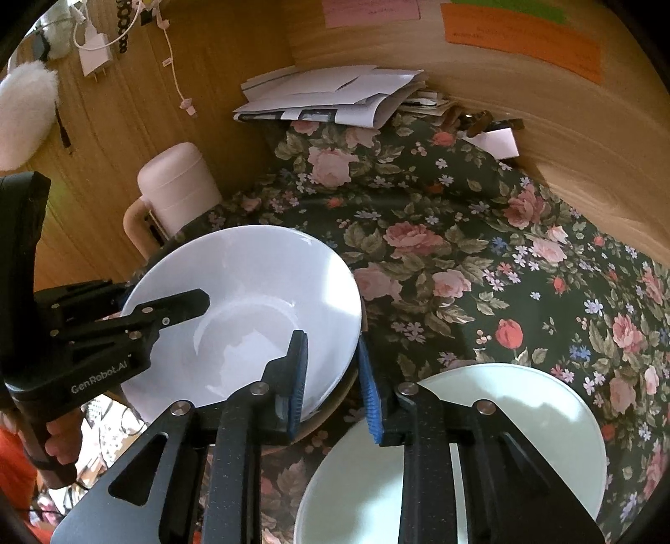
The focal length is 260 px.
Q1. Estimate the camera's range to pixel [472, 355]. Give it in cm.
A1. 16.4 centimeters

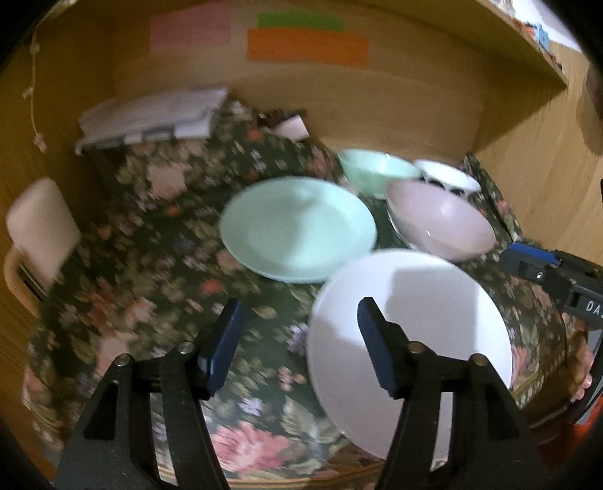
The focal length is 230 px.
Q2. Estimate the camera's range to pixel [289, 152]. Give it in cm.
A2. 31.4 centimeters

